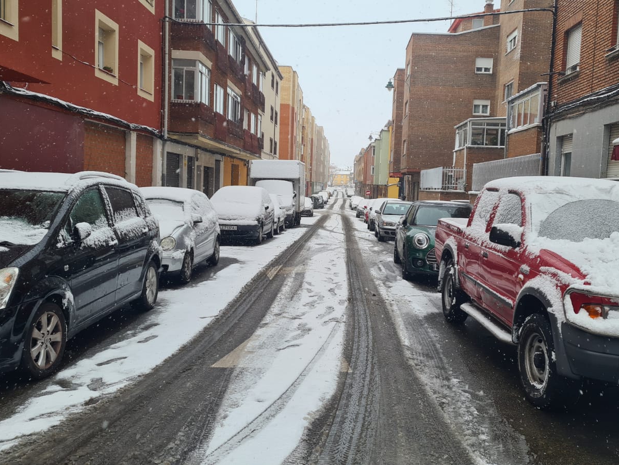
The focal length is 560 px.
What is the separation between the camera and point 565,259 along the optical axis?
411 centimetres

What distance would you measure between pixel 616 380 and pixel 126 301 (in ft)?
16.4

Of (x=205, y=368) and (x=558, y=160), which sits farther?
(x=558, y=160)

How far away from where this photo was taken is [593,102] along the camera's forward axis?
44.2 feet

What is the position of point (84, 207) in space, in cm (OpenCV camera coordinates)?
(-226, -25, 566)

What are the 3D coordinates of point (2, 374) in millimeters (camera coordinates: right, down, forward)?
(-2248, 1038, 4153)

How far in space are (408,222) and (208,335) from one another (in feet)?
19.6

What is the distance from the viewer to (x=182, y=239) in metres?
9.33

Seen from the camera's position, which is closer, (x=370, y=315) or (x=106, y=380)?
(x=106, y=380)

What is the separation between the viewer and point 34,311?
439 centimetres

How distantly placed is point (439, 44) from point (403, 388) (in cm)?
4075

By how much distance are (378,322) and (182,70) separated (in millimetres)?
17812

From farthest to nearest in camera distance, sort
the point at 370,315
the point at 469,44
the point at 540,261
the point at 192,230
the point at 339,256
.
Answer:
the point at 469,44 > the point at 339,256 > the point at 192,230 > the point at 370,315 > the point at 540,261

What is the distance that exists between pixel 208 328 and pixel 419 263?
490 cm

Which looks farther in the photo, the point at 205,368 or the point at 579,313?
the point at 205,368

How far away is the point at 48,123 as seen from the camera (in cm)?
1271

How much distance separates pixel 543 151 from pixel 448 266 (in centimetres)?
1085

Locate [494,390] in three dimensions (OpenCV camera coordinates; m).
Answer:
(1.53, 1.30, 4.54)

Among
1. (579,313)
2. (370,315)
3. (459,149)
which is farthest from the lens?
(459,149)

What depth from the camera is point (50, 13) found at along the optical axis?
11529 mm

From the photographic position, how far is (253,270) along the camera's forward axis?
11.0 metres

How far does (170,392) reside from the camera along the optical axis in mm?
4308

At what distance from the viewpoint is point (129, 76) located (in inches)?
699
